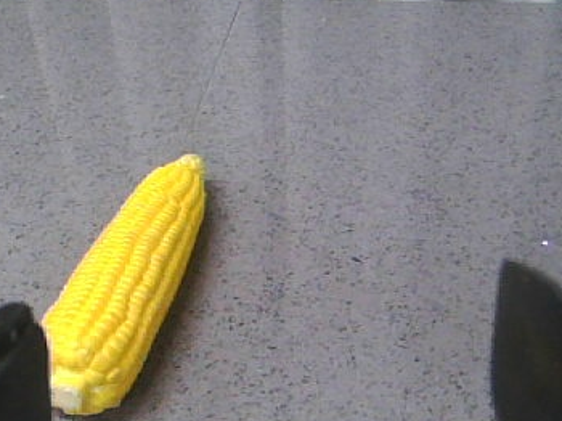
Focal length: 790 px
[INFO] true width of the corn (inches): 2
